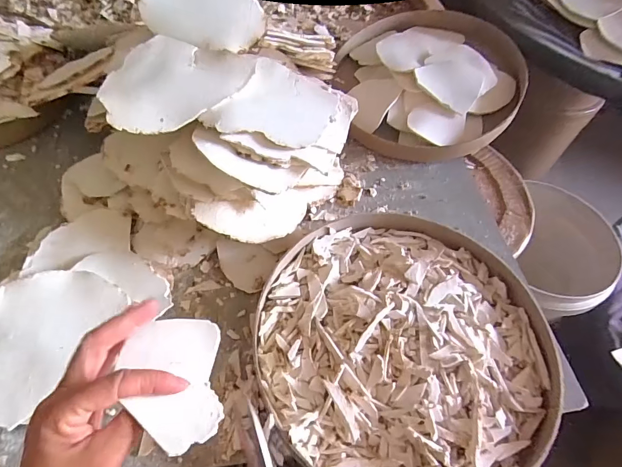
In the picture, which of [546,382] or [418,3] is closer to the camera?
[546,382]

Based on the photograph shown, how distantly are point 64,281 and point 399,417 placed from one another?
375 millimetres

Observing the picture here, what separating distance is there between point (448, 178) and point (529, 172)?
2.723ft

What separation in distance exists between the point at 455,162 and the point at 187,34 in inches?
16.64

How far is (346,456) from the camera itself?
0.35m

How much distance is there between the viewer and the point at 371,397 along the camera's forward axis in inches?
14.70

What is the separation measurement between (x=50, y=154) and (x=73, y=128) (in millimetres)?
61

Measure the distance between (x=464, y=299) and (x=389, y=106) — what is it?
324 mm

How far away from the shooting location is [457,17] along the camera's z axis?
0.66 meters

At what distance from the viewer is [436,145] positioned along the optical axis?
1.811 ft

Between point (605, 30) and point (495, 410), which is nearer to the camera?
point (495, 410)

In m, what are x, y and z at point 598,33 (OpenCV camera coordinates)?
(0.555, -0.386, 0.740)

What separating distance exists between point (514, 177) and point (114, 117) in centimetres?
55.4

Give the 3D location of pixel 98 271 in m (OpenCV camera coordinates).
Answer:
(-0.238, 0.042, 0.427)

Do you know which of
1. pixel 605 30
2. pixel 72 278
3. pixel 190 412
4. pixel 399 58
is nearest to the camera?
pixel 190 412

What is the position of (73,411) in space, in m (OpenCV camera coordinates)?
(-0.148, 0.110, 0.238)

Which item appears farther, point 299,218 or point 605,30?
point 605,30

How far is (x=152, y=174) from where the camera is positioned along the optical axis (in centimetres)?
47.0

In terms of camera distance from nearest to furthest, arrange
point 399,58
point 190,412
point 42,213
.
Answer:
point 190,412, point 42,213, point 399,58

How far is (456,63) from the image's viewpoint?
1.970 feet

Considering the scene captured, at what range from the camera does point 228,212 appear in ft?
1.45

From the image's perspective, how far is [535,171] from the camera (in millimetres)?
1227

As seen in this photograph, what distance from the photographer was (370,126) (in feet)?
1.97
